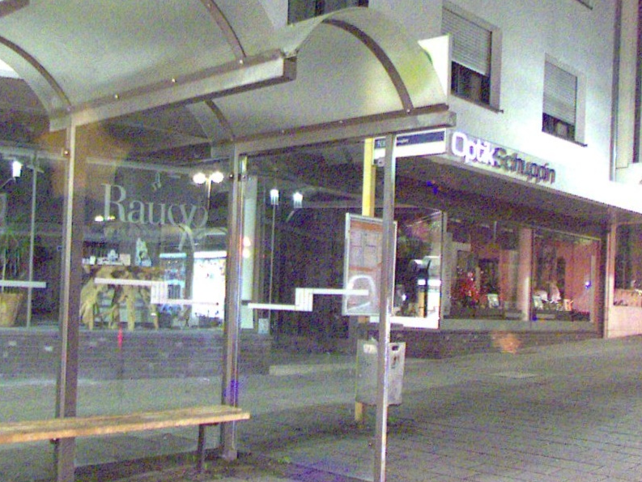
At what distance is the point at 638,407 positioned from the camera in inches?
368

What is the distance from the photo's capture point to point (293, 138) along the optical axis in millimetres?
5735

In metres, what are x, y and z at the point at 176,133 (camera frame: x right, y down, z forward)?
(-1.84, -1.31, 10.09)

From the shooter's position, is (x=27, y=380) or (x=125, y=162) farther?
(x=125, y=162)

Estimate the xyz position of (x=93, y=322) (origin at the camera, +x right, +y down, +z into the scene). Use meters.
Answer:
(-2.82, 0.96, 9.66)

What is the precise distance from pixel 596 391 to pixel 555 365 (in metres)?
3.03

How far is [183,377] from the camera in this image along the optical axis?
32.4 feet

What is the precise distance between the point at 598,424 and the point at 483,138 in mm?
5641

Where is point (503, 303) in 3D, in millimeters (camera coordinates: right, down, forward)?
(3442, 1188, 16784)

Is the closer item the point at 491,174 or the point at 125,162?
the point at 125,162

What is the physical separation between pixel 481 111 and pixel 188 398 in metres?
8.94

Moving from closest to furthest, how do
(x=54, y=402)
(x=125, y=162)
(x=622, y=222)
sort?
(x=54, y=402) < (x=125, y=162) < (x=622, y=222)

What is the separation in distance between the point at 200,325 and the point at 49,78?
22.2ft

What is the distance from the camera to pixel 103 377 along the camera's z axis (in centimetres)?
949

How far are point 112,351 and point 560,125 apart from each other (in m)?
12.9

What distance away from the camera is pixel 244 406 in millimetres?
8226

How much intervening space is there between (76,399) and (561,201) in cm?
1265

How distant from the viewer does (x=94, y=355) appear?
30.7ft

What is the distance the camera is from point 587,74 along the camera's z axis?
19.4m

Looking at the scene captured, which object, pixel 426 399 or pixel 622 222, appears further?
pixel 622 222

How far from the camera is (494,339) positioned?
52.3 feet

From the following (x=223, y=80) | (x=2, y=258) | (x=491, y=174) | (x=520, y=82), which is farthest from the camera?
(x=2, y=258)

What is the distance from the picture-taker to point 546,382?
11384mm
